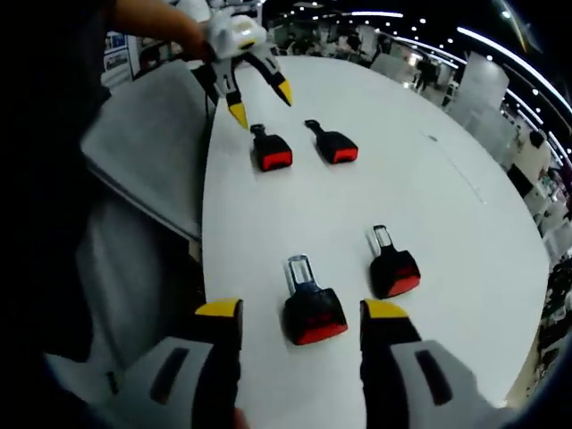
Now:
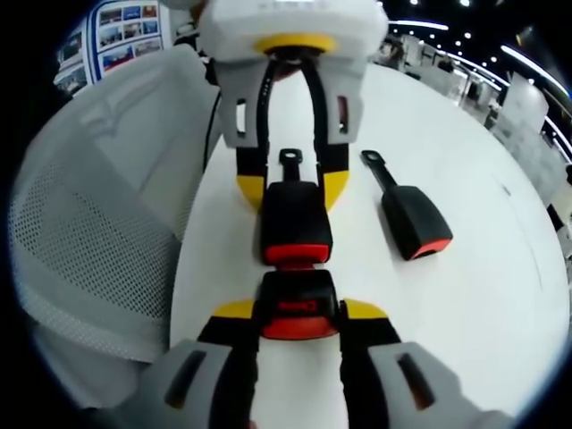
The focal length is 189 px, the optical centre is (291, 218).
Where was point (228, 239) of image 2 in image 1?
[233, 166]
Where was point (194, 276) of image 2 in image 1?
[216, 185]
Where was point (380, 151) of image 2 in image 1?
[316, 119]
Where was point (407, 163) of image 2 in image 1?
[336, 124]
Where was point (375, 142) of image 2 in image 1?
[314, 115]
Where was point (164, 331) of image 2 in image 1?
[197, 221]
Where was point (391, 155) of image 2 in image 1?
[325, 121]
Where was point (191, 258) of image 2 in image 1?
[213, 178]
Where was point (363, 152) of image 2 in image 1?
[305, 121]
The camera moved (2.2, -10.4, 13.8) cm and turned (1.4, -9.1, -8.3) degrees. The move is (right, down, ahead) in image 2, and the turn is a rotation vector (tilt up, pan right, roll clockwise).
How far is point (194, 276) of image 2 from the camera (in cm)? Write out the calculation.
In image 1: (216, 185)
Lens distortion: too large to triangulate
Depth ≈ 14.0 cm
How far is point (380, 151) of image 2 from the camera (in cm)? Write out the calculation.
In image 1: (316, 119)
Lens distortion: too large to triangulate
Depth ≈ 24.2 cm
